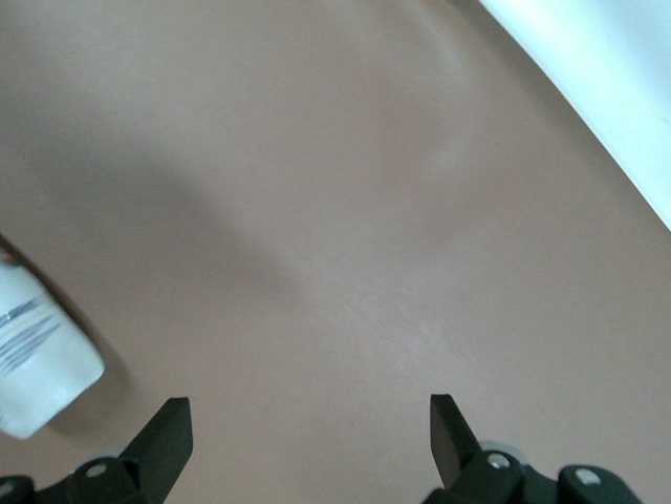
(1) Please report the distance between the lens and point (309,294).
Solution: 14.2in or so.
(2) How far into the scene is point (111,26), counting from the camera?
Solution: 12.8in, roughly.
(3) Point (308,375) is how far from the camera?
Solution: Close to 14.3in.
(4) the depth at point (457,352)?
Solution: Somewhere near 15.2in.
